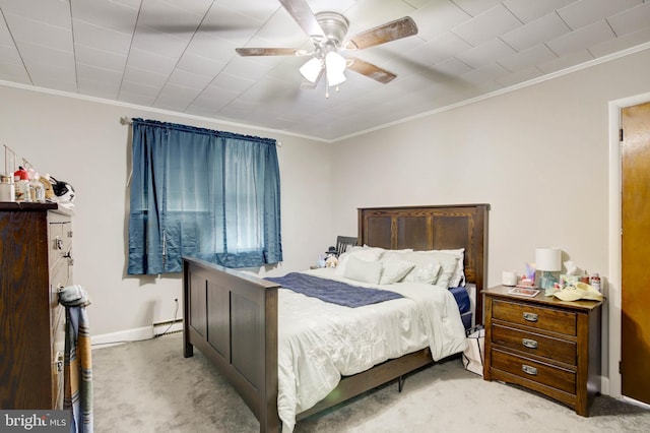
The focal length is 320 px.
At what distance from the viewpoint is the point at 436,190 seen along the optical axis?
3.76 meters

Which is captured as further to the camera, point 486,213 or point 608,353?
point 486,213

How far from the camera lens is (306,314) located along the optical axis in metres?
2.21

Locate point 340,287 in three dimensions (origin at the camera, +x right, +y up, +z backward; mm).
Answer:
(149, -668, -3062)

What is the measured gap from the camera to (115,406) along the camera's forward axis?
2311 mm

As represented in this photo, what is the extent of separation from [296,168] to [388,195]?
58.1 inches

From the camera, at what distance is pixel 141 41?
7.58 ft

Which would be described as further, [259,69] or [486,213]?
[486,213]

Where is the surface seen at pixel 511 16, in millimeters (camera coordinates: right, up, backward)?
(1166, 1248, -2025)

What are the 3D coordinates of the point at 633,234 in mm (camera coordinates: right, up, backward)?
(2287, -132, -2402)

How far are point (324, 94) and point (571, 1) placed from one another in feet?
6.58

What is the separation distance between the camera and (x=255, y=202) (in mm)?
4387

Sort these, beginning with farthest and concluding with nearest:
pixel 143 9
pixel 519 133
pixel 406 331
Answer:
1. pixel 519 133
2. pixel 406 331
3. pixel 143 9

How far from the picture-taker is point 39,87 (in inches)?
122

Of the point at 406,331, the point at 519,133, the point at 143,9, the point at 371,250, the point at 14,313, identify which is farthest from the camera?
the point at 371,250

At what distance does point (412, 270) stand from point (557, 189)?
1.45 metres

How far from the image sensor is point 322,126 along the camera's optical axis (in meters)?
4.46

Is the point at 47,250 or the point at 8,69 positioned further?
the point at 8,69

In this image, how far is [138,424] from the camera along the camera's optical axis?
6.91 ft

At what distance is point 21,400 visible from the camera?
0.94 metres

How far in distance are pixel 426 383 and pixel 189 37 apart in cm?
316

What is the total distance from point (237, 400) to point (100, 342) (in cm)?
199

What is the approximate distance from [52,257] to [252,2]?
1.68 meters
